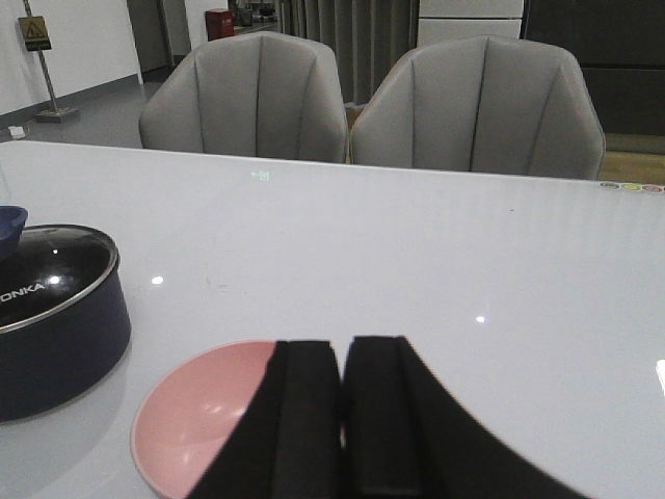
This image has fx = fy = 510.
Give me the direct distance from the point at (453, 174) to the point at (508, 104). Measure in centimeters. 31.7 cm
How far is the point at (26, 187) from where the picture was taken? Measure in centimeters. 84.0 cm
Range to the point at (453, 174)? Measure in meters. 0.843 m
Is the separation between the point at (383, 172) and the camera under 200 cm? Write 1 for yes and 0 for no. 1
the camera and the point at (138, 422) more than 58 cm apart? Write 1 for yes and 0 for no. 0
